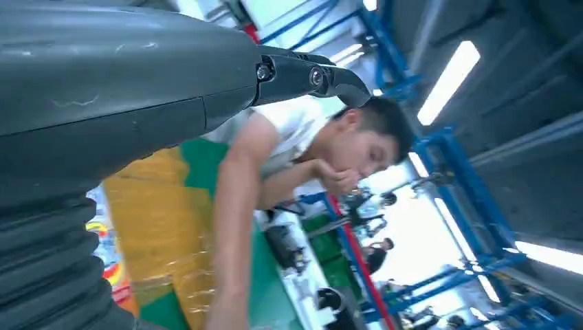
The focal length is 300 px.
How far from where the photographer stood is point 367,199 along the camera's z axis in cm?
384.8

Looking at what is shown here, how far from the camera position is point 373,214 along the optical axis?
12.454 feet
